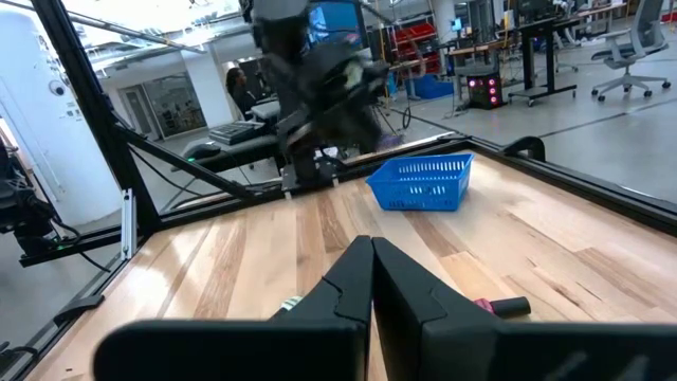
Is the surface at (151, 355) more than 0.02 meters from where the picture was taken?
Yes
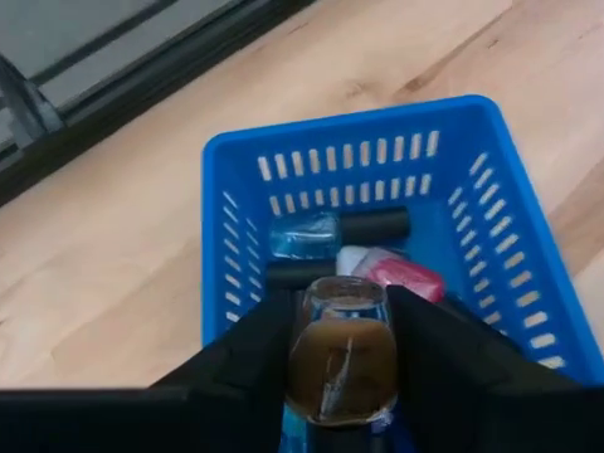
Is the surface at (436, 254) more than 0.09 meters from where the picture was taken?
Yes
